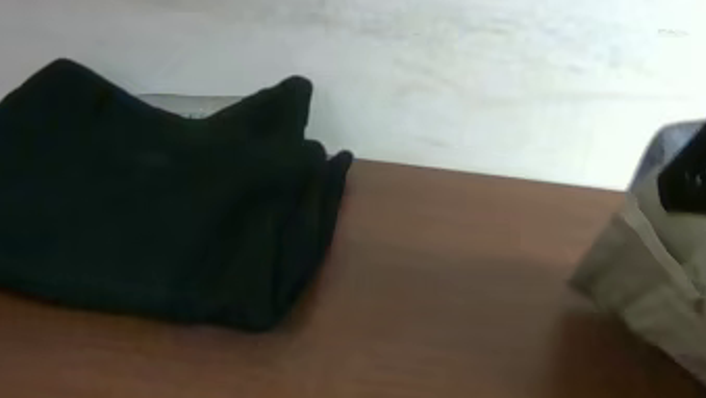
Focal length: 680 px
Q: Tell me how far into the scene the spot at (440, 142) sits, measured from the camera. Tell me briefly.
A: Looking through the camera, the spot at (440, 142) is about 24.7 in away.
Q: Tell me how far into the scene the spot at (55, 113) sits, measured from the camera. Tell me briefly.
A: Looking through the camera, the spot at (55, 113) is about 23.1 in away.
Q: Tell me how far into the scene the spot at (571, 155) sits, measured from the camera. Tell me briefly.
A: Looking through the camera, the spot at (571, 155) is about 23.9 in away.
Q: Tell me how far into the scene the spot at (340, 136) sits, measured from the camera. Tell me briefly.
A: Looking through the camera, the spot at (340, 136) is about 25.5 in away.
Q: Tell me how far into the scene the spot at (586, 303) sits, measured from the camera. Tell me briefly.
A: Looking through the camera, the spot at (586, 303) is about 17.2 in away.
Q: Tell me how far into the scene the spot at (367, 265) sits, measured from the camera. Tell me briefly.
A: Looking through the camera, the spot at (367, 265) is about 18.7 in away.
